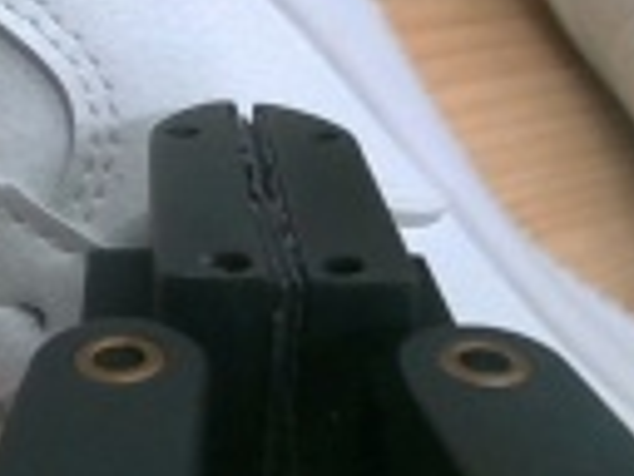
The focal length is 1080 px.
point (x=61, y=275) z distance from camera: 12.2 cm.
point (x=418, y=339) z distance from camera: 8.2 cm.
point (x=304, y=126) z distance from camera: 12.2 cm.
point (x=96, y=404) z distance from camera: 7.1 cm.
